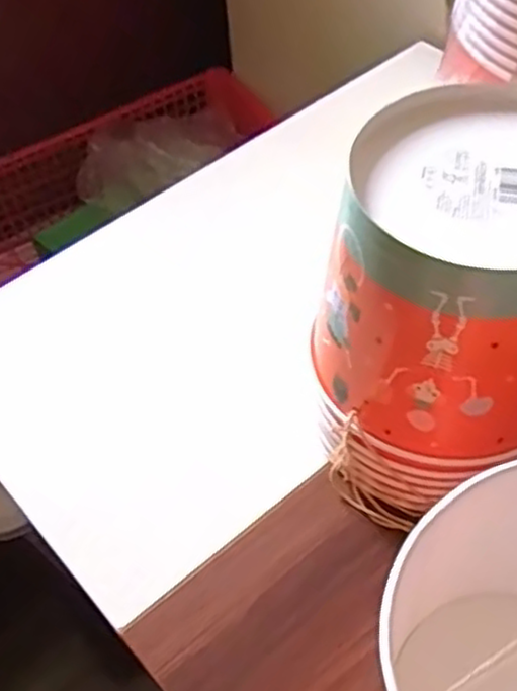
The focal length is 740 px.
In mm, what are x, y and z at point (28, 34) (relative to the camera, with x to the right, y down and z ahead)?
(-305, -407, 1040)

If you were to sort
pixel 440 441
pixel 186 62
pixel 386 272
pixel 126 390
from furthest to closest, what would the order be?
pixel 186 62
pixel 126 390
pixel 440 441
pixel 386 272

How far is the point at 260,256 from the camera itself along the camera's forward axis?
2.364ft

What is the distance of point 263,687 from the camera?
39.5 centimetres

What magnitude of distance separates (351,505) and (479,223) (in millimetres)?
196

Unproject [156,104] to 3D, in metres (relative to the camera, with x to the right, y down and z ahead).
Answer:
(-0.151, -0.350, 1.144)

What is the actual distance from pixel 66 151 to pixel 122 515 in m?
0.61

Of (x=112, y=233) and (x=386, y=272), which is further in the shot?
(x=112, y=233)

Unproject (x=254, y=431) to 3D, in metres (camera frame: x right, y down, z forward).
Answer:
(-0.004, 0.089, 0.768)

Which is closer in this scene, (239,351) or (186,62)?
(239,351)

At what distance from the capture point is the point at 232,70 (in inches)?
47.48

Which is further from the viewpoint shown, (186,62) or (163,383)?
(186,62)

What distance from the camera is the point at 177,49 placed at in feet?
4.00

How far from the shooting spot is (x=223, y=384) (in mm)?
741

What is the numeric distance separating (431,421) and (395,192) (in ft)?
0.40

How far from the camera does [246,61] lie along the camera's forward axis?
3.963 ft

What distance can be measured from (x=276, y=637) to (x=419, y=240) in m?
0.23

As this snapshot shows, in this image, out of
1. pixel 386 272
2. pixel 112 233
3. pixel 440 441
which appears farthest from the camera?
pixel 112 233

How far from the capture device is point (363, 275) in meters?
0.37

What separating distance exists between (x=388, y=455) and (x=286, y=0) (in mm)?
950

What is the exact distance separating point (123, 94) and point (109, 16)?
0.384 ft

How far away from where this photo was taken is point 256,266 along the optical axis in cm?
72.0

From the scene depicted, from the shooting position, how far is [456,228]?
35.6cm
